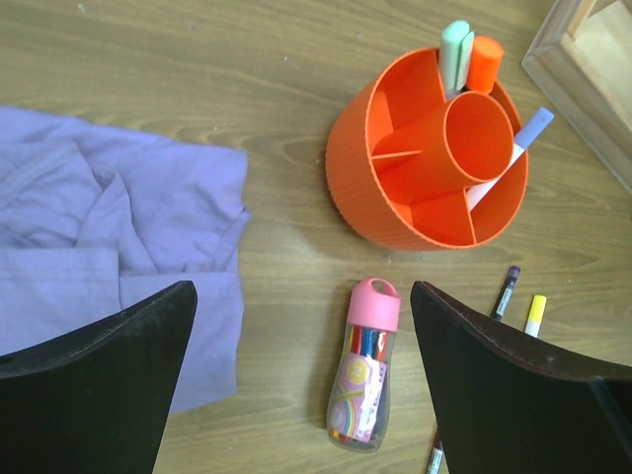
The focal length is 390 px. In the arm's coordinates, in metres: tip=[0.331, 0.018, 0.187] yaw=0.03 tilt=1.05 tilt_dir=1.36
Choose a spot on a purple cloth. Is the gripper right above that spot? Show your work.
Purple cloth: at (115, 214)
Going straight down, the gripper lands at: (238, 290)
Offset right in the image ≈ -0.081 m
Offset up in the image ≈ 0.050 m
Image right, in the arm's axes = (cos(yaw), sin(yaw)) = (cos(0.03), sin(0.03)) = (1.000, 0.030)
Image up, in the arm's axes = (-sin(yaw), cos(yaw)) = (-0.030, 1.000)
Move = offset right * image right + offset up * image up = -0.081 * (1.000, 0.030) + 0.050 * (-0.030, 1.000) = (-0.083, 0.048) m
New position = tip + move = (0.331, 0.018) + (-0.083, 0.048) = (0.248, 0.066) m
Distance to move = sqrt((-0.083)^2 + 0.048^2) = 0.096 m
Lined up (within 0.02 m)? 0.096 >= 0.02, so no
